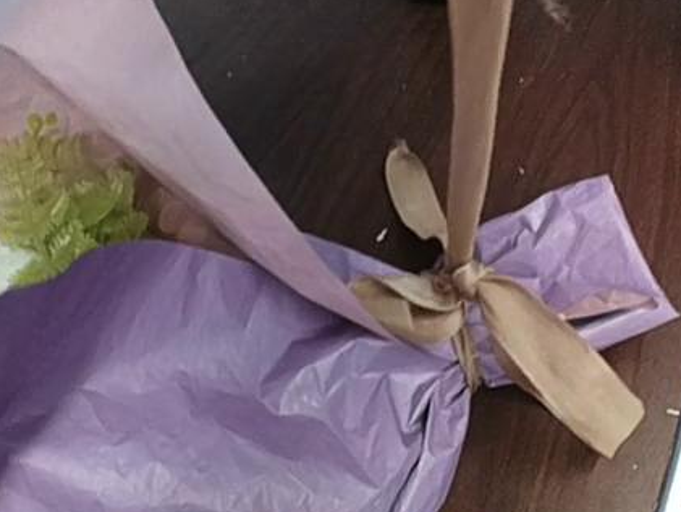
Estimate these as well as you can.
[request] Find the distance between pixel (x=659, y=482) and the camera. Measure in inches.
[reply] That's 7.8 in.
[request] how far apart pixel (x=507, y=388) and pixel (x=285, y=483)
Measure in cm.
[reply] 12.3 cm or so.
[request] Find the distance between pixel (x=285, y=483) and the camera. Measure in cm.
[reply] 17.1 cm or so.
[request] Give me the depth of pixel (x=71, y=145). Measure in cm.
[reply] Around 22.7 cm.
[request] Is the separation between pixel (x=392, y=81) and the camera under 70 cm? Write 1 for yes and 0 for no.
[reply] 1
